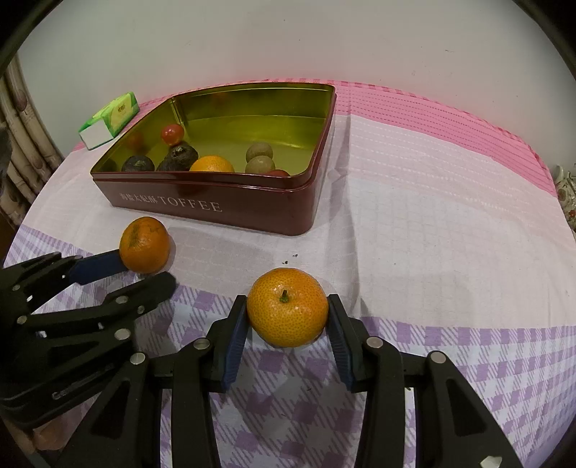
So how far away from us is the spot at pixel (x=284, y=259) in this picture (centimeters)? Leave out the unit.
14.8
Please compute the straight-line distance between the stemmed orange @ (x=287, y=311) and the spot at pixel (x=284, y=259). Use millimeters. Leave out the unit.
55
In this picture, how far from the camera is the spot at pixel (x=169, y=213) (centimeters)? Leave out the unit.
17.5
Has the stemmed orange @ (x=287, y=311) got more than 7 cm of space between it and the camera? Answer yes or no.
yes
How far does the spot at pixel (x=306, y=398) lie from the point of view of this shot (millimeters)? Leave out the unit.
101
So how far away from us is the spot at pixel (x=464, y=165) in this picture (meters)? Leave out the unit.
0.194
